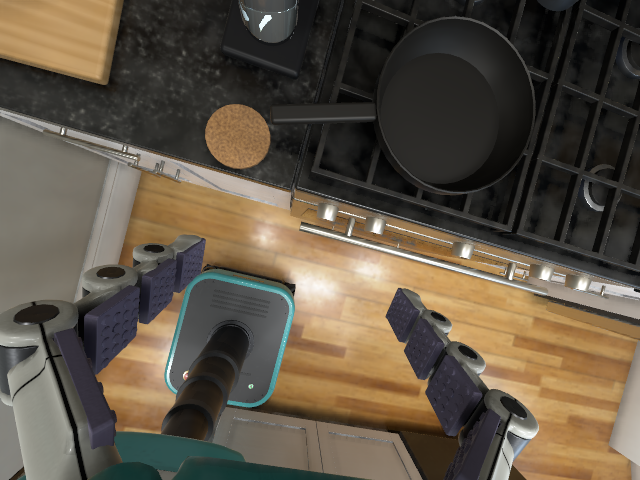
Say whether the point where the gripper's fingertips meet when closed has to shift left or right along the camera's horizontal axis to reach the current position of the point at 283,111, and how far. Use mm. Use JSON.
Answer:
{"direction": "left", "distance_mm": 36}

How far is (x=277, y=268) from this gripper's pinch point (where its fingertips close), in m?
1.181

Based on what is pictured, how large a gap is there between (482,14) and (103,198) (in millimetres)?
1339

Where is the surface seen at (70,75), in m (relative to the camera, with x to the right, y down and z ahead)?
(-0.344, -0.227, 0.336)

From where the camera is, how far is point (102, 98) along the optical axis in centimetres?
35.0

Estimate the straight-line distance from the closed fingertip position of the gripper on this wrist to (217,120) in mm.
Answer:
330

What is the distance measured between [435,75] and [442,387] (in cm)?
43.5

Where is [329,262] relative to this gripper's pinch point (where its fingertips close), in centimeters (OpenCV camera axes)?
(6.3, 9.9, 118.9)

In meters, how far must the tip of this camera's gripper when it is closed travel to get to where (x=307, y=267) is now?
1.183

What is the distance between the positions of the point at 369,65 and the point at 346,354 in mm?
1351

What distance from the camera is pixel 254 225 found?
1275 millimetres

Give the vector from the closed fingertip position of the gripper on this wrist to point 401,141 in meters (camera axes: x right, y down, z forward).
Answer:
(0.135, -0.174, 0.224)

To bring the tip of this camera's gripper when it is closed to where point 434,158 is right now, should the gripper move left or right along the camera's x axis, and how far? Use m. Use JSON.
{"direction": "right", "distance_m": 0.189}

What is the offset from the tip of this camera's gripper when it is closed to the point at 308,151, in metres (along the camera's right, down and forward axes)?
(-0.008, -0.166, 0.244)

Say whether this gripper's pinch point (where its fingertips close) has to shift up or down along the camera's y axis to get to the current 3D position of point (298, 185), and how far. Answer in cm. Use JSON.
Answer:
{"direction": "up", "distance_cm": 11.2}

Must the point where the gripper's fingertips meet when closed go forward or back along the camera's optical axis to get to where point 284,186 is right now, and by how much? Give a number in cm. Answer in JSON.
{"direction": "forward", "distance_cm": 24.2}

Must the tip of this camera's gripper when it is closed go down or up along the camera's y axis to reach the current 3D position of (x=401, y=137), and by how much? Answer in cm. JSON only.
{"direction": "up", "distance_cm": 18.0}

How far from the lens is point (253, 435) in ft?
3.556

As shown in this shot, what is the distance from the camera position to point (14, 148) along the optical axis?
0.669 metres

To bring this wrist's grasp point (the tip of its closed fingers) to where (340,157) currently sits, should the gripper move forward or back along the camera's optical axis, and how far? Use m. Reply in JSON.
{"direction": "forward", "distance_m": 0.251}
